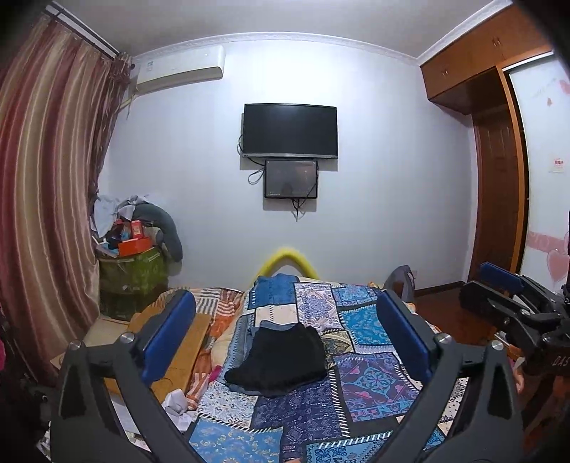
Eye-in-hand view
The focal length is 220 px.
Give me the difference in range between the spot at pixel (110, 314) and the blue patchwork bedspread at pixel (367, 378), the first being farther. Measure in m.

~0.9 metres

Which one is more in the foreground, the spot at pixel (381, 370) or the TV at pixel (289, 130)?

the spot at pixel (381, 370)

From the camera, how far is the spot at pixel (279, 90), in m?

~1.5 metres

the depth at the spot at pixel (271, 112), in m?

~1.5 metres

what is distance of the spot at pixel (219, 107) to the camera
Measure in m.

~1.5 metres

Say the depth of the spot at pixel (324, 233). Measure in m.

~1.8 metres

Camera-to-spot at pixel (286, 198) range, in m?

~1.7 metres

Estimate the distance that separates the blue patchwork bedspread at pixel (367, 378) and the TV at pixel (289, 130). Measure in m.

~1.6 metres

